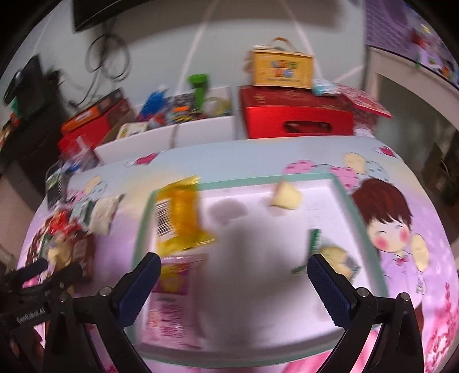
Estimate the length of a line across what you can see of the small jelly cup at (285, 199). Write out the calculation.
Physical size ≈ 3.6 cm
Edges: (283, 209), (291, 184)
Size in pixels = √((291 - 283)² + (209 - 184)²) = 26 px
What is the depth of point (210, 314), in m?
0.168
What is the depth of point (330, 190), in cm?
26.1
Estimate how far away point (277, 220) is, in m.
0.238
